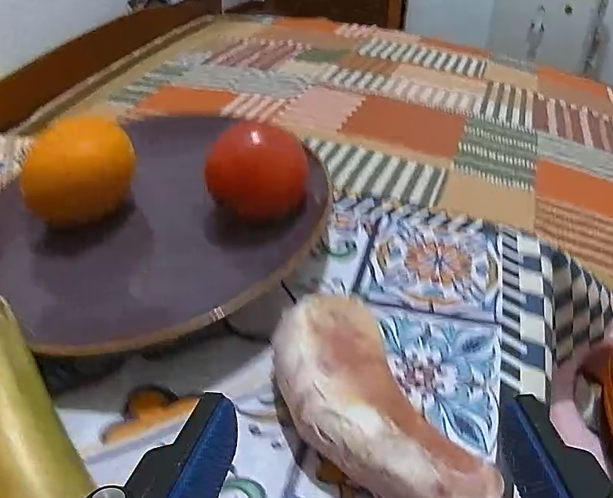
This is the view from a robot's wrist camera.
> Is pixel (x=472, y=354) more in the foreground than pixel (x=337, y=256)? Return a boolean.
true
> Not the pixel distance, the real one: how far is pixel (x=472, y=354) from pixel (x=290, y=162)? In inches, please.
Around 4.5 in, point to point.
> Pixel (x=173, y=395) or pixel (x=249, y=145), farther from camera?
Probably pixel (x=249, y=145).
